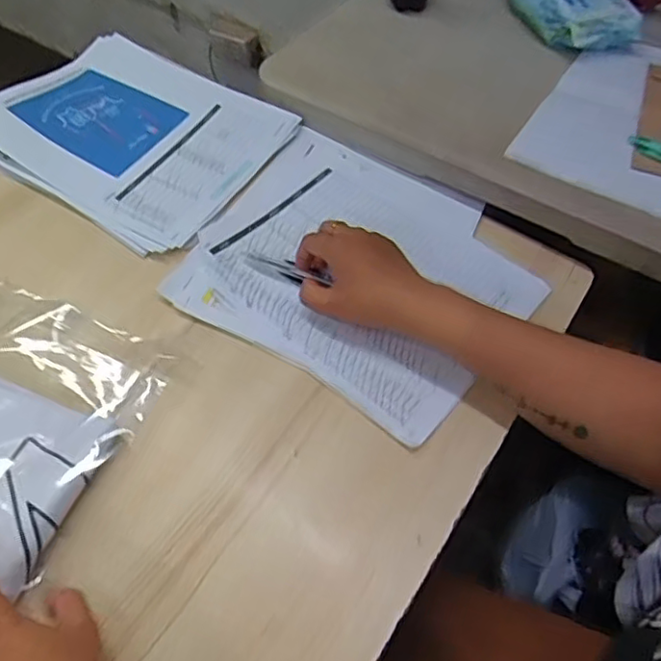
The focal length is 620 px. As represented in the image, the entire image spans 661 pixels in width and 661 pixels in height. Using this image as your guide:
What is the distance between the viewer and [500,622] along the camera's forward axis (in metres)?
0.511

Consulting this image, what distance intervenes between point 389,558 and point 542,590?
440 mm

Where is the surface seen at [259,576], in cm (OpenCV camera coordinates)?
(-5.0, 17.1, 43.8)

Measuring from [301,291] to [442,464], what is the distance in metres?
0.188

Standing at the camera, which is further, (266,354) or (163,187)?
(163,187)

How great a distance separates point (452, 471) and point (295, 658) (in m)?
0.171

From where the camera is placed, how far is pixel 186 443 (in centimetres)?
48.5

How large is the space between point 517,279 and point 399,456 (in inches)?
8.38

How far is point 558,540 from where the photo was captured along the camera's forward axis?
0.850m

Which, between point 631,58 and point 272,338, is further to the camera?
point 631,58

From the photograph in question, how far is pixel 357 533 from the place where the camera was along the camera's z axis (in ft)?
1.502

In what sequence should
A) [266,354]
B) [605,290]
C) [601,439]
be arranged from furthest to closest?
[605,290] > [266,354] > [601,439]

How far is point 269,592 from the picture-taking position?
43.4 centimetres

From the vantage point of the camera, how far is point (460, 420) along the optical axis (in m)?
0.505

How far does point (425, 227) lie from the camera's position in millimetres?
614

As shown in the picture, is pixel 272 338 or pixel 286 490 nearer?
pixel 286 490

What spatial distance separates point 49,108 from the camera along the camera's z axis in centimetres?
67.0

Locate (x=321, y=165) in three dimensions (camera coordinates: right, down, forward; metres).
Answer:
(-0.009, -0.173, 0.651)

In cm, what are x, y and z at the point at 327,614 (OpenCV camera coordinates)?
(-0.2, 19.3, 42.9)

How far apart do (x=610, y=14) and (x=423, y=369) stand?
51.2cm

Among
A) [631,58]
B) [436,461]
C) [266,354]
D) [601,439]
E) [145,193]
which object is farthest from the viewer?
[631,58]

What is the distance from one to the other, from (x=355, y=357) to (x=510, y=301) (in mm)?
157

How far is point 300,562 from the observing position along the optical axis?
44.5 centimetres
